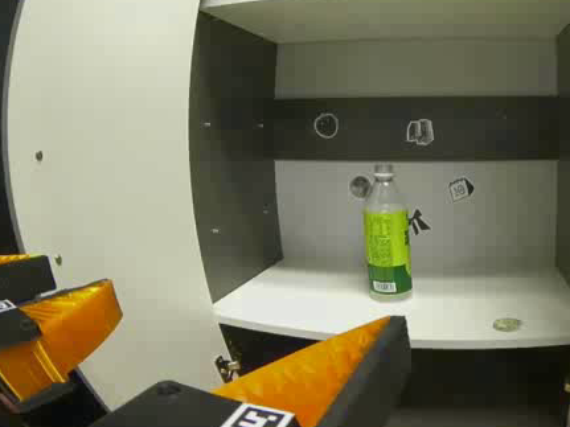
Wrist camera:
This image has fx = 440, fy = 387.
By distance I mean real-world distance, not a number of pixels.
Point (557, 4) lies at a distance from point (406, 46) of about 315 mm.
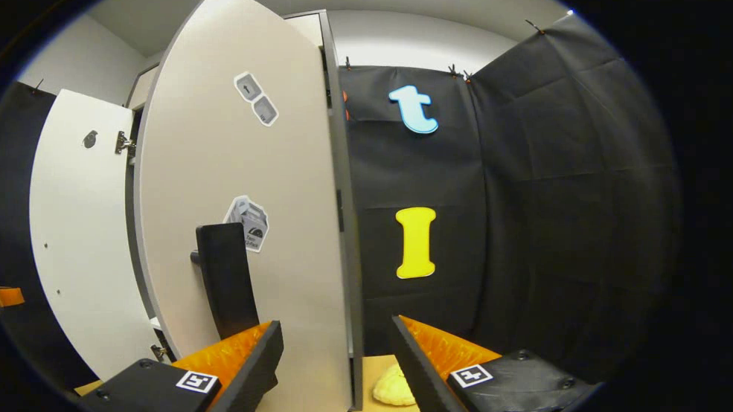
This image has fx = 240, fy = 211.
Point (429, 317) lies at a distance from point (455, 68) of about 1531 mm.
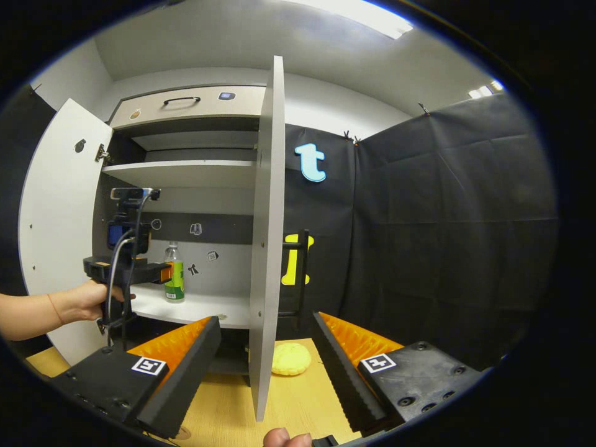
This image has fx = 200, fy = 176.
Point (286, 261) lies at a distance from point (366, 313) of about 591 mm.
